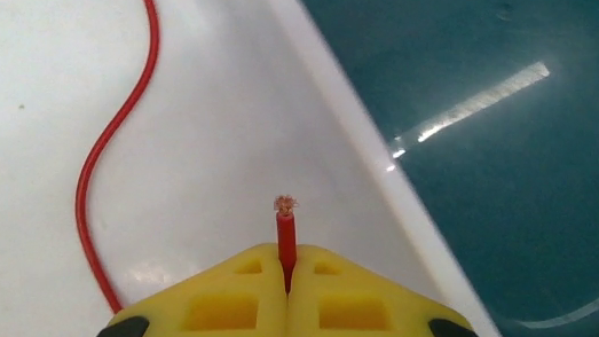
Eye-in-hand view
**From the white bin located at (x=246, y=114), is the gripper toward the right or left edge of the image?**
right

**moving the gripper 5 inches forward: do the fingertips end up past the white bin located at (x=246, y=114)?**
yes

